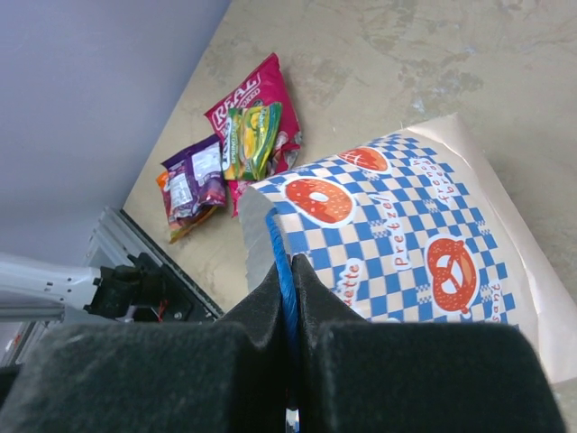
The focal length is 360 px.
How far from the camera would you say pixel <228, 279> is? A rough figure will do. 26 inches.
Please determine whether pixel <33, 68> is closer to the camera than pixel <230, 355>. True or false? False.
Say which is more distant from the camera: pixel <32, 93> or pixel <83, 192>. Pixel <83, 192>.
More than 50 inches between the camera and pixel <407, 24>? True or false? False.
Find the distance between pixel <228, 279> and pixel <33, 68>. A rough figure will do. 20 inches.
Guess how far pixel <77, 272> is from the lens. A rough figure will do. 23 inches.
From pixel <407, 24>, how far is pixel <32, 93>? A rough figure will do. 27 inches.
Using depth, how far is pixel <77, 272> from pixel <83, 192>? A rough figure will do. 12 inches.
